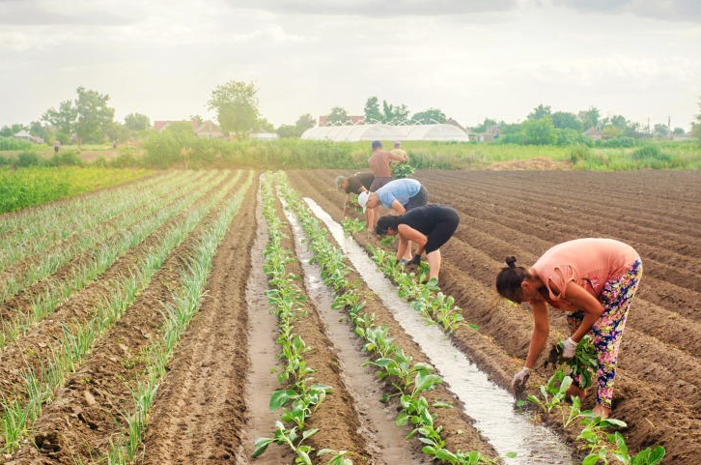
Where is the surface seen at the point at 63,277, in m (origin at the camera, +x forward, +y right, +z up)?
(8.24, -3.20, -0.51)

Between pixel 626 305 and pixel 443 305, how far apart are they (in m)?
2.94

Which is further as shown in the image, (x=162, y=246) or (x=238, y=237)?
(x=238, y=237)

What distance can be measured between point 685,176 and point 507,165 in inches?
375

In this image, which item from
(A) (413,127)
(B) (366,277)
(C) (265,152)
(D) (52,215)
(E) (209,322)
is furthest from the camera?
(A) (413,127)

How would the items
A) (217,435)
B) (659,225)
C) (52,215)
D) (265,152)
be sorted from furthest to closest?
(265,152)
(52,215)
(659,225)
(217,435)

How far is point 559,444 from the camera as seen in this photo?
14.1 feet

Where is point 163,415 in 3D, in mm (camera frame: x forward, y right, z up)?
(4476, -1131, -1104)

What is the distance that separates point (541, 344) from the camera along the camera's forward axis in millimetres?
4468

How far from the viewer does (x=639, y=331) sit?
6275 millimetres

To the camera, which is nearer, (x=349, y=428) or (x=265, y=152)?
(x=349, y=428)

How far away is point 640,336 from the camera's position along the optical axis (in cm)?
595

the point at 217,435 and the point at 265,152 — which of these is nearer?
the point at 217,435

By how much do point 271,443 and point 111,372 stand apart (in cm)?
153

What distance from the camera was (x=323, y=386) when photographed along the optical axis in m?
4.53

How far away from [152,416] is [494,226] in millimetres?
8975

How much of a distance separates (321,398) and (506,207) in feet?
39.3

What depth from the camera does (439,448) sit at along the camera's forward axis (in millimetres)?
4024

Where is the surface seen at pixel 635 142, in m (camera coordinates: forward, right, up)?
(60.58, 23.40, 7.37)

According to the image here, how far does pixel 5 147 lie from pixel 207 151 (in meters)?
16.0

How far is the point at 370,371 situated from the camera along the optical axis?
226 inches

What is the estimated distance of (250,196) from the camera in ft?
67.7

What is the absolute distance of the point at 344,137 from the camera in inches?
2420
